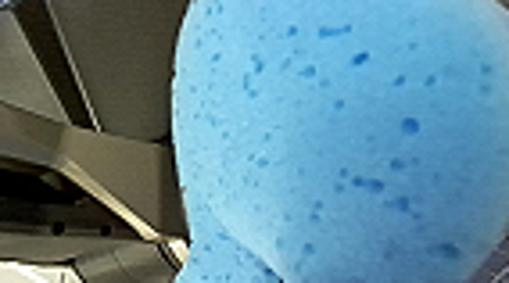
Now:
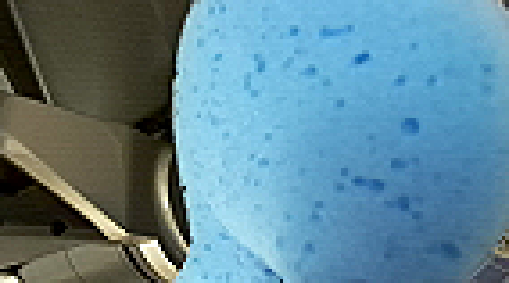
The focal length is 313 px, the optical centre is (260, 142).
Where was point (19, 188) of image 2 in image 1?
[76, 198]
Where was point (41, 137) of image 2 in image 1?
[91, 159]
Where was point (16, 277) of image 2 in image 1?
[72, 268]
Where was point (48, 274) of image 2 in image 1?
[98, 266]
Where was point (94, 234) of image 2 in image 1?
[133, 235]
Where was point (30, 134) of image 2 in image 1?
[83, 156]
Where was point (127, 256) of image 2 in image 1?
[160, 252]
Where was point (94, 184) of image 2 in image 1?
[133, 194]
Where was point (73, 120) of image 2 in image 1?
[115, 143]
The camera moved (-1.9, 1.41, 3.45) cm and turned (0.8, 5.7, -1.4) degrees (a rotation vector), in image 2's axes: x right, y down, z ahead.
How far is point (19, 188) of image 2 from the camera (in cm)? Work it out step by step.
In image 1: (76, 198)
Lens distortion: small
Corrected for the turn = (76, 198) rotated by (-0.8, -5.7, 1.4) degrees = (29, 201)
Shift in y = 201 - 188 = 13 px
Pixels from centre = 201 - 142 = 59 px
Depth = (focal length × move down - pixels from centre × move ahead) / shift = (313 × 1.41 - 59 × 3.45) / 13 = (441.33 - 203.55) / 13 = 237.78 / 13 = 18.3 cm
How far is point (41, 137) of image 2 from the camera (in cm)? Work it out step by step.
In image 1: (91, 159)
Lens distortion: small
Corrected for the turn = (91, 159) rotated by (-0.8, -5.7, 1.4) degrees = (48, 160)
Shift in y = 160 - 137 = 23 px
Pixels from centre = 160 - 142 = 18 px
Depth = (focal length × move down - pixels from centre × move ahead) / shift = (313 × 1.41 - 18 × 3.45) / 23 = (441.33 - 62.1) / 23 = 379.23 / 23 = 16.5 cm
